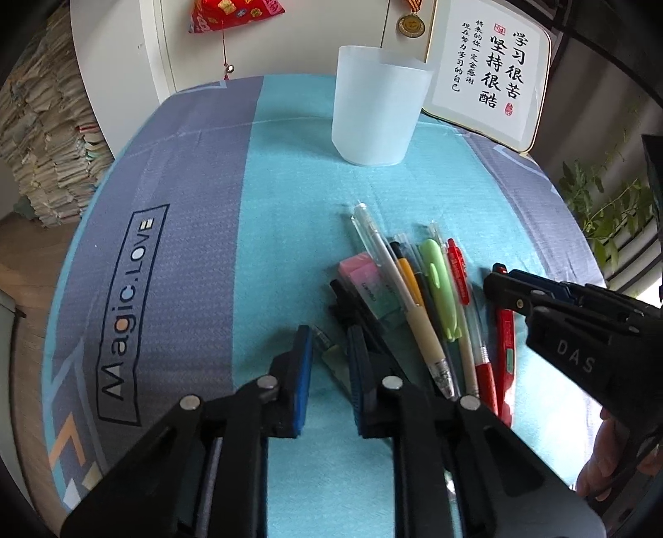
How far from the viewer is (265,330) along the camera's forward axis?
131mm

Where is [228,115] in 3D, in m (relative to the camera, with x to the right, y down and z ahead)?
(-0.123, -0.182, 0.240)

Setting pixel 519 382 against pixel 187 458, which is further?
pixel 519 382

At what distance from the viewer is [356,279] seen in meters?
0.141

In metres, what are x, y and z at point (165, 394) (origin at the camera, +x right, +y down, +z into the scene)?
(-0.091, 0.067, 0.104)

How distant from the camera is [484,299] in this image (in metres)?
0.152

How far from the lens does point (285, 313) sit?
5.39 inches

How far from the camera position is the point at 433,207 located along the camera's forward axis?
189mm

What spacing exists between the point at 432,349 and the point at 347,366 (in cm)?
4.4

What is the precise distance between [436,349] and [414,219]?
0.101 metres

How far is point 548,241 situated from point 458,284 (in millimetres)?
154

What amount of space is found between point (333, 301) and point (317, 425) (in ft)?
0.227

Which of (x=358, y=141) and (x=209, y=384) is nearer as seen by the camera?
(x=209, y=384)

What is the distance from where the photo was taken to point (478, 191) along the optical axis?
210 millimetres

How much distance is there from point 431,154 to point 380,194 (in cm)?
9.8

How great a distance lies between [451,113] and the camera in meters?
0.268

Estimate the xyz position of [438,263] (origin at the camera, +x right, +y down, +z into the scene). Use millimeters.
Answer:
(65, -4, 148)

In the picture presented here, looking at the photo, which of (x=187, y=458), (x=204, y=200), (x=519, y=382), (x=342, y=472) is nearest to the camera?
(x=187, y=458)

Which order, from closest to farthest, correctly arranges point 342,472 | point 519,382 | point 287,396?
point 287,396
point 342,472
point 519,382

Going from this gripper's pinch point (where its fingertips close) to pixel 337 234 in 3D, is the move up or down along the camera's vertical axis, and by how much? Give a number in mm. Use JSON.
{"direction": "up", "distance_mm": 59}

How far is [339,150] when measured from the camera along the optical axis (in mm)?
207

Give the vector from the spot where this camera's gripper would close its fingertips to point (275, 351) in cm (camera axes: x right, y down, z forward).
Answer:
(-3.0, 0.7, -0.5)

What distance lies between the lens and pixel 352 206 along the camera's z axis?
18.1 centimetres

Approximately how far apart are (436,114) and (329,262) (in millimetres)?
276

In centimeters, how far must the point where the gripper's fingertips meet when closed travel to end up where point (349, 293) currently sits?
2.6

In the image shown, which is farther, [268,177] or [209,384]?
[268,177]

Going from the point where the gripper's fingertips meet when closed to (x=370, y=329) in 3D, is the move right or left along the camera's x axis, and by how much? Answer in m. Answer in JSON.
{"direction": "right", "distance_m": 0.020}
